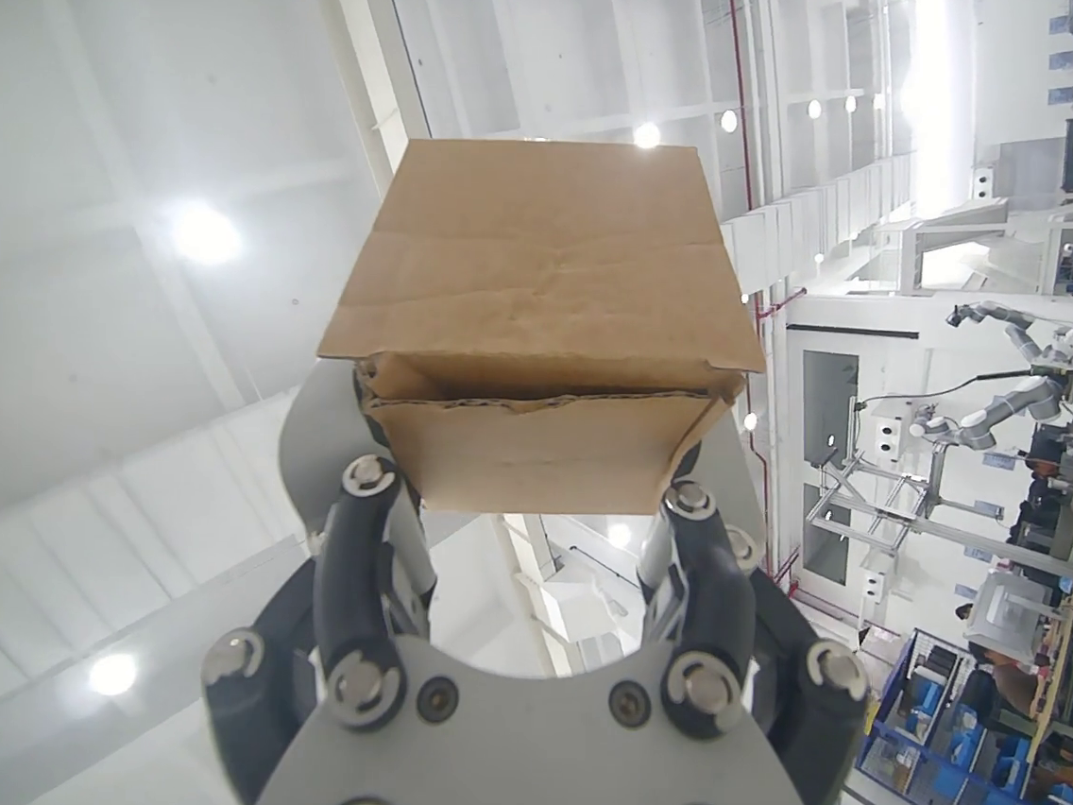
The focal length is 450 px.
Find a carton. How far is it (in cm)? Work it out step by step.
Position in the image: (537, 325)
Edges: (329, 322), (754, 332)
Size in pixels = √((754 - 329)² + (332 - 322)²) = 425 px
Actual size ≈ 8.3 cm
Depth = focal length · actual size / size in pixels = 450 · 8.3 / 425 = 8.8 cm
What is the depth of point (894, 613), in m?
4.81
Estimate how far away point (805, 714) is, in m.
0.06
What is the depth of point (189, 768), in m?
2.21
